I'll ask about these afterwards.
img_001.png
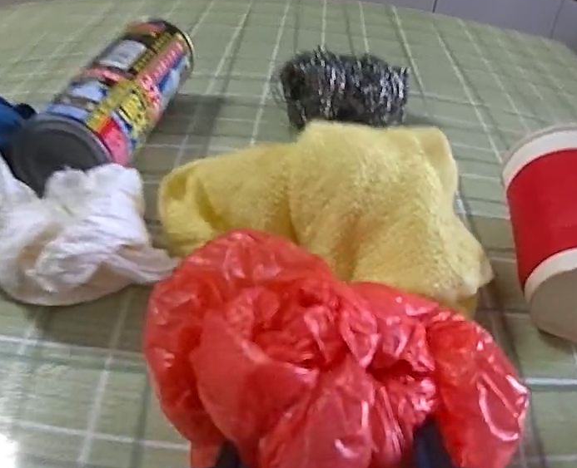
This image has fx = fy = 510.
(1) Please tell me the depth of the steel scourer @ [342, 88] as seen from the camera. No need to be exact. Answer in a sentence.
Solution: The z-distance from the camera to the steel scourer @ [342, 88] is 0.26 metres.
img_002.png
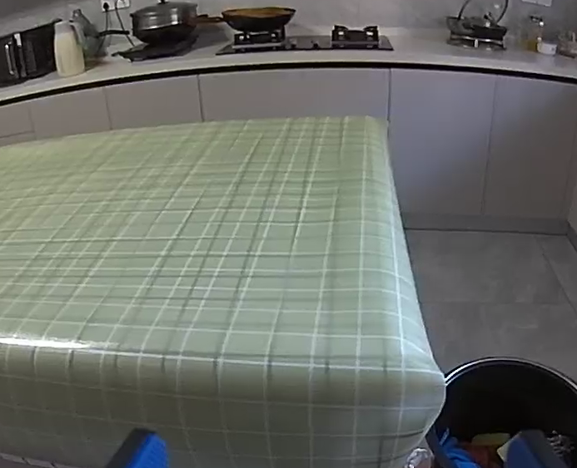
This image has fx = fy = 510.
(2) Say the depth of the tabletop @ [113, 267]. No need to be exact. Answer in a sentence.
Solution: The distance from the camera to the tabletop @ [113, 267] is 0.51 metres.
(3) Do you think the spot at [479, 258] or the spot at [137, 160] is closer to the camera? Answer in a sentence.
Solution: Between the spot at [479, 258] and the spot at [137, 160], the one more in the foreground is the spot at [137, 160].
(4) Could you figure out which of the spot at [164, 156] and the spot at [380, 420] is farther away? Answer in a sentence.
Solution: Of the spot at [164, 156] and the spot at [380, 420], the one sitting further away is the spot at [164, 156].
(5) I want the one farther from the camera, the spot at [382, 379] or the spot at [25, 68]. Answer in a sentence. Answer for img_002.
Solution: Ranking the spot at [382, 379] and the spot at [25, 68] by depth, the farther comes out as the spot at [25, 68].
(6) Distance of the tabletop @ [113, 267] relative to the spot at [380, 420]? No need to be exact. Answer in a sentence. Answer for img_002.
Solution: The distance from the spot at [380, 420] to the tabletop @ [113, 267] is 0.31 metres.
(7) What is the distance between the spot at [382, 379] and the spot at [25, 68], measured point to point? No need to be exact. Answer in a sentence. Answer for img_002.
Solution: The distance separating the spot at [382, 379] and the spot at [25, 68] is roughly 2.28 metres.
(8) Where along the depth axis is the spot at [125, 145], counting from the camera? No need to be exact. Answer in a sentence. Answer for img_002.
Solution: The estimated depth of the spot at [125, 145] from the camera is 0.86 metres.
